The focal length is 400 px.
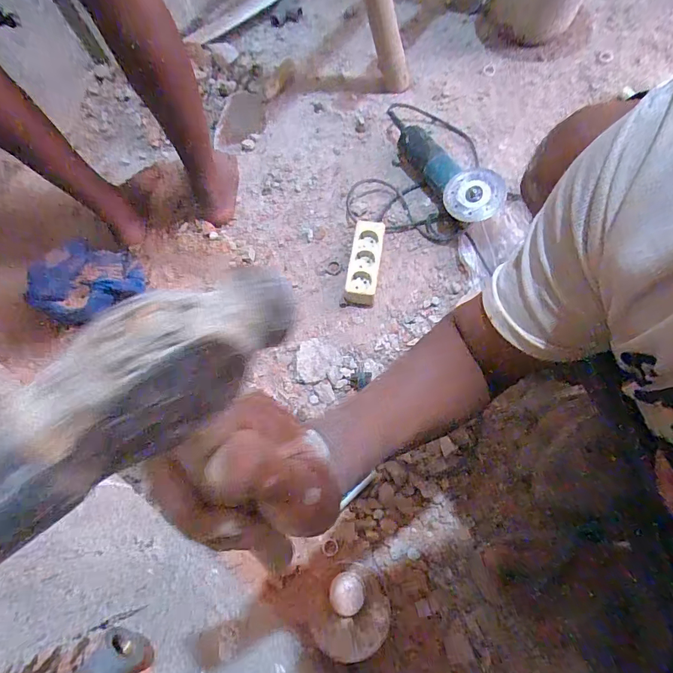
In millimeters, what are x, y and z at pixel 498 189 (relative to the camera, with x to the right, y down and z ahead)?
(285, -258, 702)

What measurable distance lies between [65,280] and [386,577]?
729 mm

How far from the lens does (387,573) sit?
577 millimetres

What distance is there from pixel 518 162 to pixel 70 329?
938mm

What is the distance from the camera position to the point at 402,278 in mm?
754

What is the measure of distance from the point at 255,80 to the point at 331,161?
310mm

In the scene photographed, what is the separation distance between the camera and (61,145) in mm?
661

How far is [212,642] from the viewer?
38.7 cm

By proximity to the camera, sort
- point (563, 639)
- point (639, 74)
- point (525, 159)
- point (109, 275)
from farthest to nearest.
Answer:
point (639, 74) > point (525, 159) > point (109, 275) > point (563, 639)

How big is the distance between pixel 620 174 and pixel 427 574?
1.836 ft

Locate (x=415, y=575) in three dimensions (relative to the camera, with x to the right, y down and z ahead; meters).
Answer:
(0.114, 0.344, 0.576)

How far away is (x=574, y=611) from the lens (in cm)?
52.7

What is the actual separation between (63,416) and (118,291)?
72.9 centimetres

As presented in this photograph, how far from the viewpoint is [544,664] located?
0.514 m

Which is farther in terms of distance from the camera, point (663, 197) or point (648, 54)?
point (648, 54)

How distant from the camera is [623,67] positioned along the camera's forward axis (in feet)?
2.980

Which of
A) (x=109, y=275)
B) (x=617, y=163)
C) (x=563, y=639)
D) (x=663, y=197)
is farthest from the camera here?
(x=109, y=275)

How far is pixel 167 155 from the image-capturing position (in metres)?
0.939

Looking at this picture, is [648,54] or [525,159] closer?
[525,159]

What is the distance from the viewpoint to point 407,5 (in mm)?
1043

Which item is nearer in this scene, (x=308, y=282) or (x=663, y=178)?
(x=663, y=178)

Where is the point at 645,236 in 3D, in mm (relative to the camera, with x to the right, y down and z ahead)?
(162, -52, 209)

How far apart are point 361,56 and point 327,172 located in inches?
14.08
